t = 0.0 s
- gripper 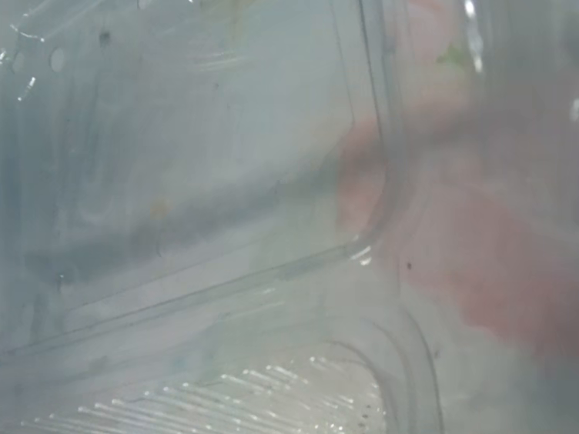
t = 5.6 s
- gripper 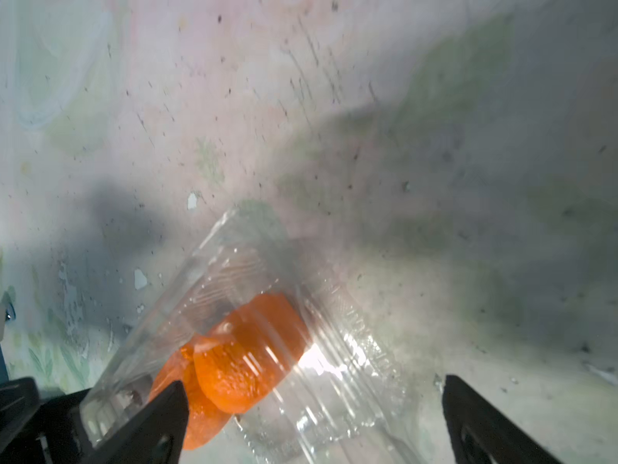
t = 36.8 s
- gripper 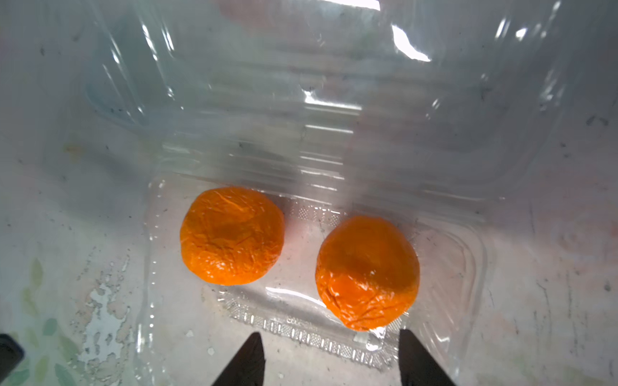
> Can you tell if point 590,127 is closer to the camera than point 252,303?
yes
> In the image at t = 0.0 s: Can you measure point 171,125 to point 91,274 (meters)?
Estimated: 0.06 m.
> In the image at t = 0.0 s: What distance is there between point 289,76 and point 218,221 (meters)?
That's roughly 0.05 m.
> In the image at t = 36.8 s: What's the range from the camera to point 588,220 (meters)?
The camera is 0.12 m from point 588,220.
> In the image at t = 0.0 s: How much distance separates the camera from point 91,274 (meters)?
Looks like 0.21 m.
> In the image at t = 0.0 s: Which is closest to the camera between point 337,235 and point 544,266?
The nearer one is point 544,266.
